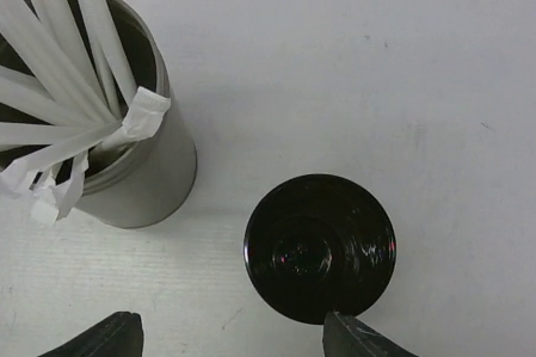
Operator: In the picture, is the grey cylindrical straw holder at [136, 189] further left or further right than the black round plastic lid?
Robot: left
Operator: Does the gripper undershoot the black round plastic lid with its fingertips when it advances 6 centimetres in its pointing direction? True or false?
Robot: True.
